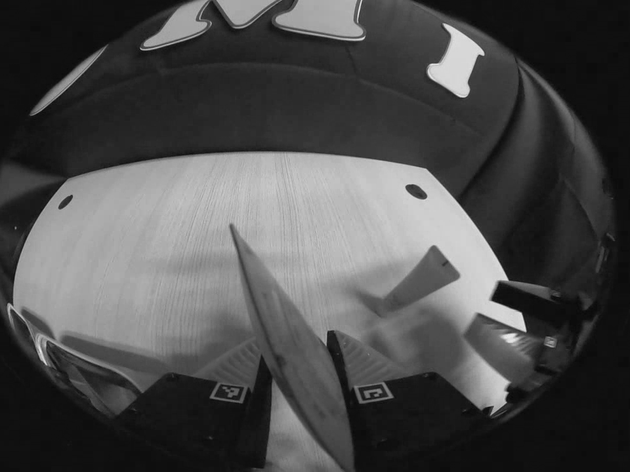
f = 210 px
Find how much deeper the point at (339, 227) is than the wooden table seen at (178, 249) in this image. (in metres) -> 0.072
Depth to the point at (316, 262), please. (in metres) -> 0.260
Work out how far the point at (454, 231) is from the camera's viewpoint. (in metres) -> 0.380
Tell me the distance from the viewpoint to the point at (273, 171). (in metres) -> 0.378
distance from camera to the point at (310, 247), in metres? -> 0.276
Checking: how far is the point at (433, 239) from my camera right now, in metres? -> 0.345
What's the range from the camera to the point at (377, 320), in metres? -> 0.225
